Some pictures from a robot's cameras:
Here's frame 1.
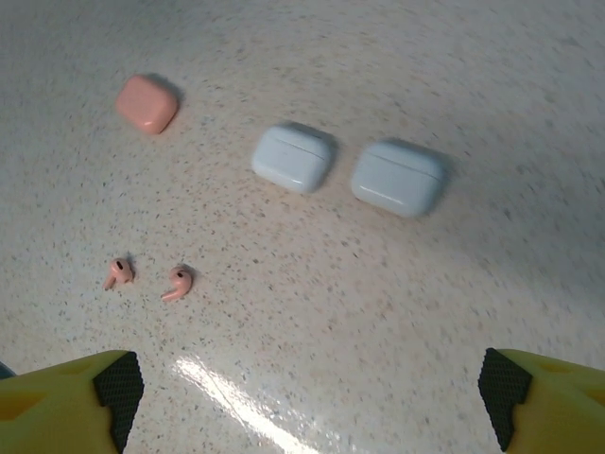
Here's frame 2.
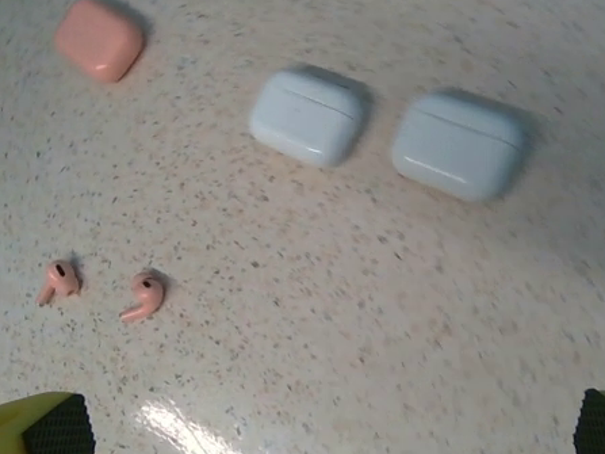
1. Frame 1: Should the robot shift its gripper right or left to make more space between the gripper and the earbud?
Right
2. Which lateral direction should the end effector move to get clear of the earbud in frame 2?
Right
